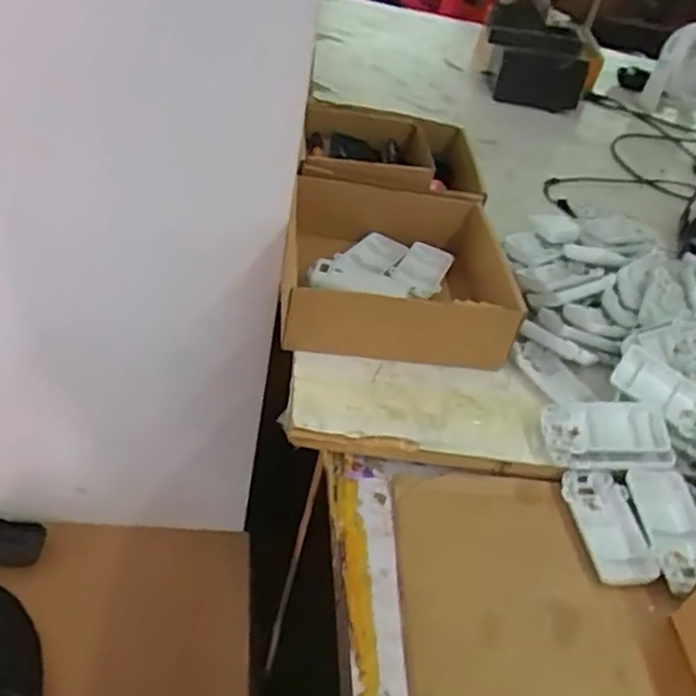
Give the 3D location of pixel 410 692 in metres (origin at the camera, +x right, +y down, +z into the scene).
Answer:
(0.039, 0.214, 0.440)

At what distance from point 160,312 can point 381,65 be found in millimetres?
610

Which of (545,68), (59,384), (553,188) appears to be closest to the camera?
(59,384)

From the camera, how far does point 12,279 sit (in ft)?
2.112

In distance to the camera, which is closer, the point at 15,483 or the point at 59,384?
the point at 59,384

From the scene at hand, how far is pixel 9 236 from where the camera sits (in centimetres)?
61.5

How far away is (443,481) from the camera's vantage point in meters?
0.559

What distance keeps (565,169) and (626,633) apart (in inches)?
25.96

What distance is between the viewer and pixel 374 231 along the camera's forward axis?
72.9 centimetres

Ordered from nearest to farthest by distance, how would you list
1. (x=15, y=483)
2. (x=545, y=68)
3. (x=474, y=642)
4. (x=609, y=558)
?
(x=474, y=642) < (x=609, y=558) < (x=15, y=483) < (x=545, y=68)

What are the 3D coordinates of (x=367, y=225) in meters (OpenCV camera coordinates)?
(0.020, -0.125, 0.727)

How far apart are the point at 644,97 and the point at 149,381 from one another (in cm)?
102.8

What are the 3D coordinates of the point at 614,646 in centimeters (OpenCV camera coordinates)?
(17.6, 19.7, 46.8)

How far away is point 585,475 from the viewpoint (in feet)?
1.839

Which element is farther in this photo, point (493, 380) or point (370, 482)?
point (493, 380)

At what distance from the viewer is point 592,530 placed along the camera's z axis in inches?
20.87

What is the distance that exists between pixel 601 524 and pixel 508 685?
0.492ft

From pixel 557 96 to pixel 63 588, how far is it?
3.336 ft

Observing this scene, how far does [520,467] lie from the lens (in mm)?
564

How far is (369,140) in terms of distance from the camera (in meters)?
0.812

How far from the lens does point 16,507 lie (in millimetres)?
841

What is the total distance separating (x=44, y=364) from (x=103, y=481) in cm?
17.5

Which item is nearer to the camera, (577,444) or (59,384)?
(577,444)
